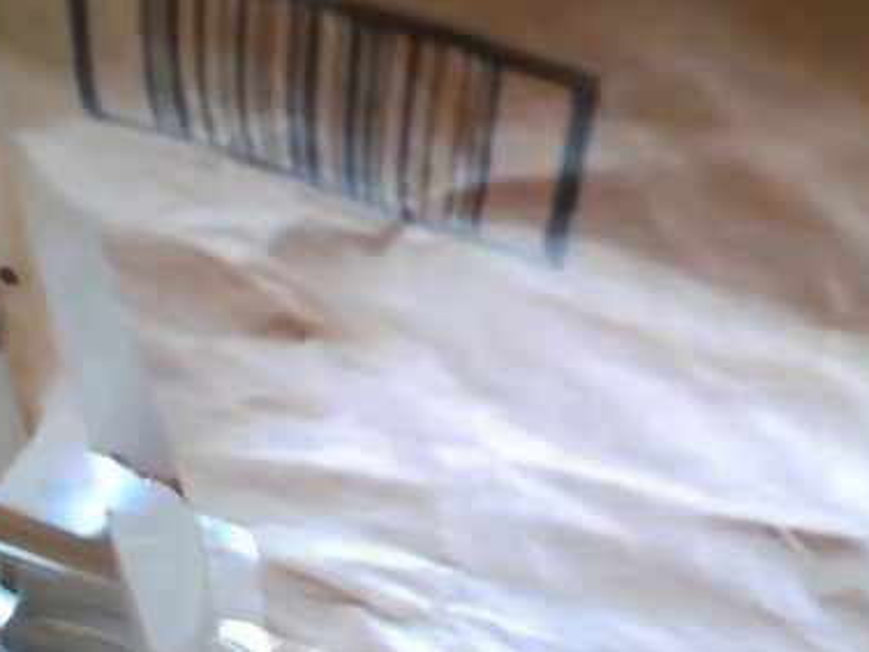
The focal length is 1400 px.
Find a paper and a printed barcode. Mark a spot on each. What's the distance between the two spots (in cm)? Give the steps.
Paper: at (740, 361), depth ≈ 21.4 cm
Printed barcode: at (327, 91), depth ≈ 19.2 cm
Difference across the image ≈ 7.1 cm
Depth difference = 21.4 - 19.2 = 2.2 cm
Distance = sqrt(difference across the image^2 + depth difference^2) = sqrt(7.1^2 + 2.2^2) = 7.4 cm
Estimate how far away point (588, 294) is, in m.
0.212
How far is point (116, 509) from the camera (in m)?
0.392
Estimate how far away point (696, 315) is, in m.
0.207
